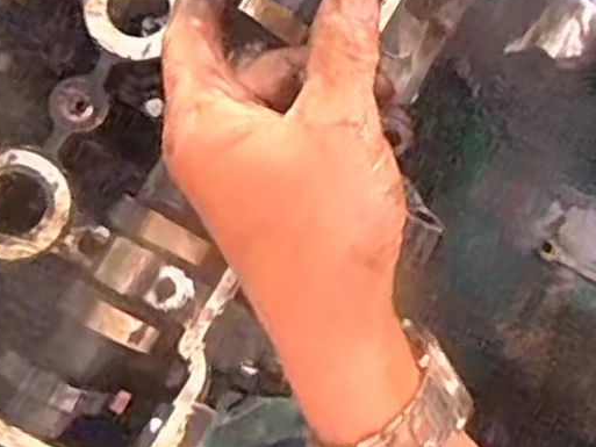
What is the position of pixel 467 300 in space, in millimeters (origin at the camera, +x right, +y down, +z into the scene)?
(163, 73, 806)

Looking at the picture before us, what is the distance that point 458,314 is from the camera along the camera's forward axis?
80.2 centimetres

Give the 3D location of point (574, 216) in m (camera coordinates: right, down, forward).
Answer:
(0.273, -0.006, 0.815)

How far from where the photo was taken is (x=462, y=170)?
0.82 meters

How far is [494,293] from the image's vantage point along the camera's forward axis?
2.649ft

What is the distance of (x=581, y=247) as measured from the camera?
808mm

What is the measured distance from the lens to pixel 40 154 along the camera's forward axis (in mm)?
334

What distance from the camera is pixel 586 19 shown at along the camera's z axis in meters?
0.80

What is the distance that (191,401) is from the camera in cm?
33.7

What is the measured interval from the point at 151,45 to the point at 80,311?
0.338 ft

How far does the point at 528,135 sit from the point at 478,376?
243 mm

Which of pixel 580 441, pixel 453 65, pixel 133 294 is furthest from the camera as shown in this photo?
pixel 453 65

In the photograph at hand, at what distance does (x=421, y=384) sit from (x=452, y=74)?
0.61 metres

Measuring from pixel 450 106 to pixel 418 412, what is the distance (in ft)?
1.97

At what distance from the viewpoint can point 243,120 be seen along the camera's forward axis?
26.6 cm

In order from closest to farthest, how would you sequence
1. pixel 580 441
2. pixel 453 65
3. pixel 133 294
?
pixel 133 294 → pixel 580 441 → pixel 453 65

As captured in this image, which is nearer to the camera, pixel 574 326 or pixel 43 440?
pixel 43 440

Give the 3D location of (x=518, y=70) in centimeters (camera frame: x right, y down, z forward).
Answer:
(22.6, -15.6, 84.0)

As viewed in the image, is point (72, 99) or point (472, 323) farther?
point (472, 323)

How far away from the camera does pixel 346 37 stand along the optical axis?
0.27 meters

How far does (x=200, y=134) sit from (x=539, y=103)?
640 millimetres

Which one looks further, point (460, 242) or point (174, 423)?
point (460, 242)

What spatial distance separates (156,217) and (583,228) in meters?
0.60
